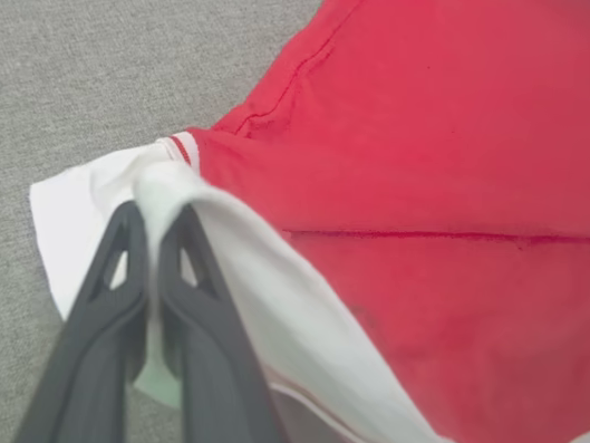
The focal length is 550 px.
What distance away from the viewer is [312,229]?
225 mm

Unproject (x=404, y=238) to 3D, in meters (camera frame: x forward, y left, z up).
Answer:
(0.247, -0.044, -0.006)

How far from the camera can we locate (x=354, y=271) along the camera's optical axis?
228 mm

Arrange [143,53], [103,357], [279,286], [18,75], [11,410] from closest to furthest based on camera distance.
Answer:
[103,357], [279,286], [11,410], [18,75], [143,53]

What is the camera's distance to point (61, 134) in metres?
0.207

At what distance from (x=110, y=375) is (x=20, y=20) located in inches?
8.51

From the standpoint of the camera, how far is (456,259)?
0.827ft

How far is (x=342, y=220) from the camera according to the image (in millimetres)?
232

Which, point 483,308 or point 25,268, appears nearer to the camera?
point 25,268

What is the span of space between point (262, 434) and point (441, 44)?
0.941 feet

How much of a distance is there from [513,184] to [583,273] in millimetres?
48

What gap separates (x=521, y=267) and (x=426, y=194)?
51 mm

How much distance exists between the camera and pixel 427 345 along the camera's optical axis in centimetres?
22.7

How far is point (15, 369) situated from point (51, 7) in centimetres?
16.5

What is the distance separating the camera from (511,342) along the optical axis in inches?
9.38

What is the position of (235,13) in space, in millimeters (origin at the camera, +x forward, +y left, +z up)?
(271, 29, 106)

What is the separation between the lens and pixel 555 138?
1.002 ft

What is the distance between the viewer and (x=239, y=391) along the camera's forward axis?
67 mm

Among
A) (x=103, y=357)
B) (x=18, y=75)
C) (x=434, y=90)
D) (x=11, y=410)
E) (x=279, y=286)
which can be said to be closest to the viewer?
(x=103, y=357)

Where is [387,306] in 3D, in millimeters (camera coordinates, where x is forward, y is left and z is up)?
(227, -34, -32)

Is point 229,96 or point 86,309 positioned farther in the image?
point 229,96

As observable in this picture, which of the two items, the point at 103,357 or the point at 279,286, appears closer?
the point at 103,357

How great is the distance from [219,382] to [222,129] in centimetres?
17.5
